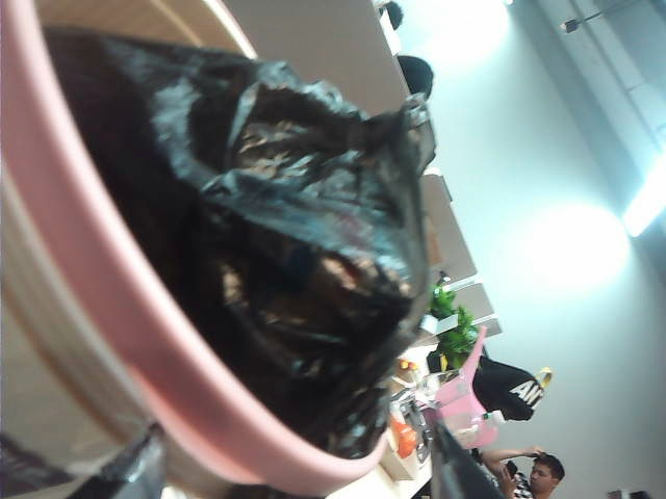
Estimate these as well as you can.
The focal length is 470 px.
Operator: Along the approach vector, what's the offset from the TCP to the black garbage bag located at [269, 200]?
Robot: 7 centimeters.
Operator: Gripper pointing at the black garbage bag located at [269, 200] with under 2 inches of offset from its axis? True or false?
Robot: True.
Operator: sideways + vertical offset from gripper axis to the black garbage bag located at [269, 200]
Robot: Left 1 centimeter, up 2 centimeters.
